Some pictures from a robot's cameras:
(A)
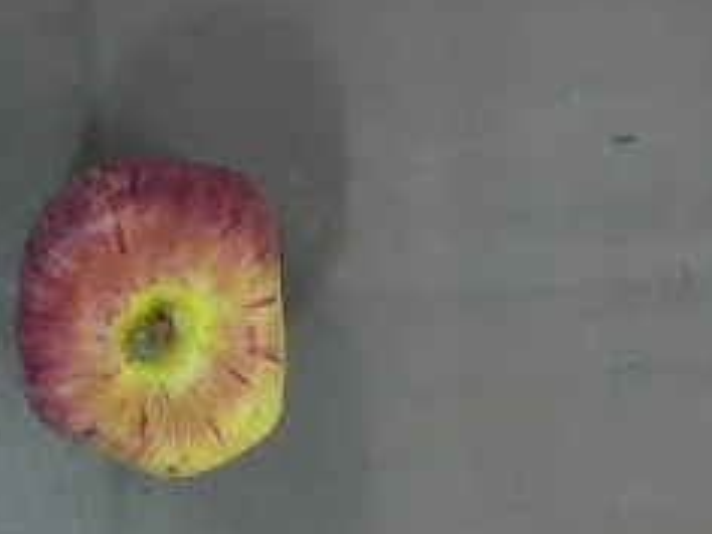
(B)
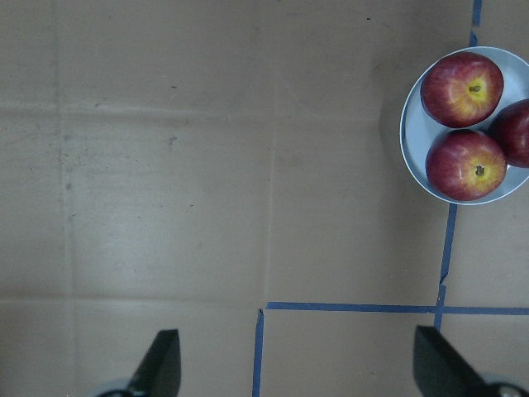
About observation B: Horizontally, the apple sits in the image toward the right.
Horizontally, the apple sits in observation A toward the left.
